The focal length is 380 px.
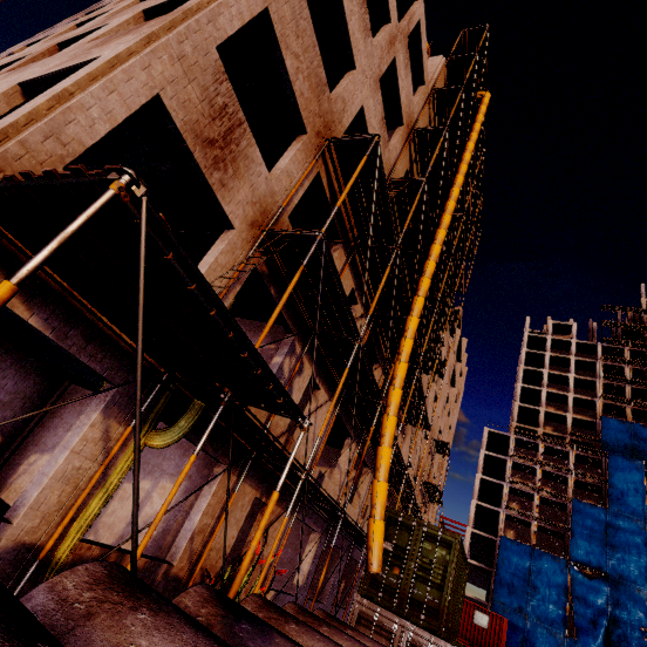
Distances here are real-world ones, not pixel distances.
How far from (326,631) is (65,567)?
4242mm

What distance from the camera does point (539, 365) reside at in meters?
78.6

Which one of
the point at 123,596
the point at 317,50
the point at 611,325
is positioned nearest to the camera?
the point at 123,596

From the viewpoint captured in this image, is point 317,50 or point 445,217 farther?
point 445,217

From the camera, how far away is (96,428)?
598cm

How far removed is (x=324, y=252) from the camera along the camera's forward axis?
8.19m

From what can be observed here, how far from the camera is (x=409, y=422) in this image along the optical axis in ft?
83.3

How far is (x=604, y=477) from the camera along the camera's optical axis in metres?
57.1

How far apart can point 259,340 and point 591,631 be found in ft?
205

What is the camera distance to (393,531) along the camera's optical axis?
12.5 m

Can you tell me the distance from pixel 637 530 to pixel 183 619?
68627 mm

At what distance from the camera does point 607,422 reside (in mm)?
63272

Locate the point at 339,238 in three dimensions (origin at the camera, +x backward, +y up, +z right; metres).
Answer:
(-12.97, 2.98, 0.52)

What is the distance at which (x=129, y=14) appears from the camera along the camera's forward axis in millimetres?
9213

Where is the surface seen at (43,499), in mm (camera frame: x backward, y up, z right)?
(-5422, -2578, -4117)

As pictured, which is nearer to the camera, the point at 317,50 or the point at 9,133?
the point at 9,133

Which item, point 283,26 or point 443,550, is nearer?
point 283,26

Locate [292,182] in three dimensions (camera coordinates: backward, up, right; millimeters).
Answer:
(-9823, 3782, -849)

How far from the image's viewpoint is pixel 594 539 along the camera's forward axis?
51.8 m

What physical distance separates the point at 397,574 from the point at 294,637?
9.50m

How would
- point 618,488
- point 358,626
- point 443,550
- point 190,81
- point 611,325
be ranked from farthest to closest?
point 611,325 > point 618,488 > point 443,550 > point 358,626 > point 190,81

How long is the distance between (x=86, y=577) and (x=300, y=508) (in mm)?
12149

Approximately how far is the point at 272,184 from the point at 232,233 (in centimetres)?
190
